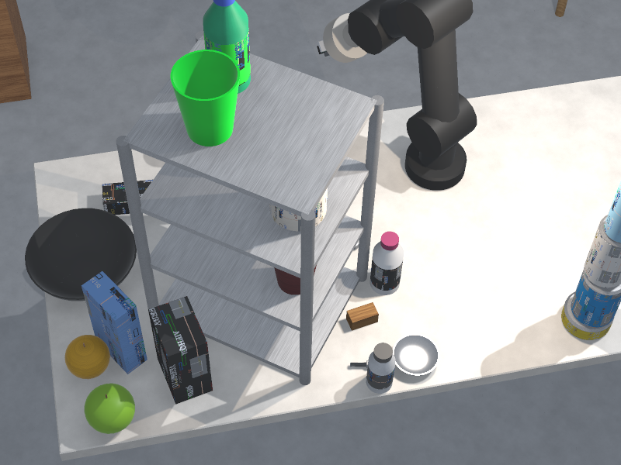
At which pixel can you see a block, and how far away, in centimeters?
(362, 316), 198.1 centimeters

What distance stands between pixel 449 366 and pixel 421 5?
1.947 ft

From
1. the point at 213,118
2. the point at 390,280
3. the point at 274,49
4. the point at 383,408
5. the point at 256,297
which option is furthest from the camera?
the point at 274,49

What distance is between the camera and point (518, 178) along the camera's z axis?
2190 mm

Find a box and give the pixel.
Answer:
(115, 321)

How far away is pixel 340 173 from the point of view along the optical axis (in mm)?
1793

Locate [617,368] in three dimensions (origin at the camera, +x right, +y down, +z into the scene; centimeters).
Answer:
(76.5, 33.9, 293.2)

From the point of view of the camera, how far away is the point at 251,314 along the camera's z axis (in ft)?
6.563

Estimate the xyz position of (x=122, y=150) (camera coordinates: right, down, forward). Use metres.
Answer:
(-0.261, -0.114, 1.632)

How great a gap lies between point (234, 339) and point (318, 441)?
907 mm

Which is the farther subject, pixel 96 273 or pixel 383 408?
pixel 383 408

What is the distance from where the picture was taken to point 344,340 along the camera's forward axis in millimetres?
1986

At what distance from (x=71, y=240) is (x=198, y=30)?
5.360ft

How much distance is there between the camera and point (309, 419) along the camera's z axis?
2840 millimetres

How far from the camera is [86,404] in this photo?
1848 millimetres

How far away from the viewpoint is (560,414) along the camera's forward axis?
2858 mm

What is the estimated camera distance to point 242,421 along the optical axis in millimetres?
1900

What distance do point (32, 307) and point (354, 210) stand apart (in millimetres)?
1199

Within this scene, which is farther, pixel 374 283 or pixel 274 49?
pixel 274 49
